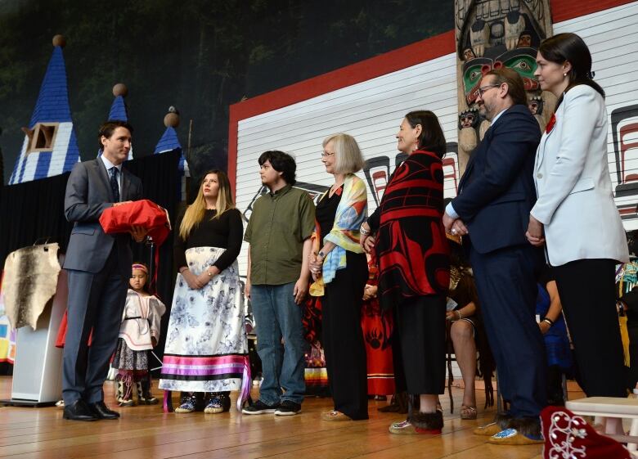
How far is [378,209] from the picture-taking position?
2562mm

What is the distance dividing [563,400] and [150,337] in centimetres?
256

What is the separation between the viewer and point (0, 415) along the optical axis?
3.06m

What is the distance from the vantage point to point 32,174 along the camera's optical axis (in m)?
9.29

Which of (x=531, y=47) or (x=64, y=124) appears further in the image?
(x=64, y=124)

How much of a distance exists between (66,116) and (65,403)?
23.5ft

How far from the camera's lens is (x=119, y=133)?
10.4 ft

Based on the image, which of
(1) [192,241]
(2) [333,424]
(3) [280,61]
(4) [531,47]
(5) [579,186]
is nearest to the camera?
(5) [579,186]

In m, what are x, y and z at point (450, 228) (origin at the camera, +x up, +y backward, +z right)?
(0.00, -2.24, 0.48)

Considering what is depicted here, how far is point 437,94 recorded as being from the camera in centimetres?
575

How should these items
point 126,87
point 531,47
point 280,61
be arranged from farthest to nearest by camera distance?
point 126,87
point 280,61
point 531,47

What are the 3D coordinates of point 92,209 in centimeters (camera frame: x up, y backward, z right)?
(10, -298, -110)

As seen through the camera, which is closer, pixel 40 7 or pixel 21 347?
pixel 21 347

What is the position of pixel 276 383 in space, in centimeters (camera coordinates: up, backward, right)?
(-80, -319, -22)

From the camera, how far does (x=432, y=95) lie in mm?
5785

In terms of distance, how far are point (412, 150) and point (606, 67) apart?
314cm

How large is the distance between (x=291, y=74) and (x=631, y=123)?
12.0 feet

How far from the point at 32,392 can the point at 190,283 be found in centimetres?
115

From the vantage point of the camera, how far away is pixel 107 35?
8.98 meters

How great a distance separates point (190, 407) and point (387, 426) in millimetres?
1171

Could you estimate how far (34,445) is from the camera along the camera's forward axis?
210 cm

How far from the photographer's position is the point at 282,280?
3119 millimetres
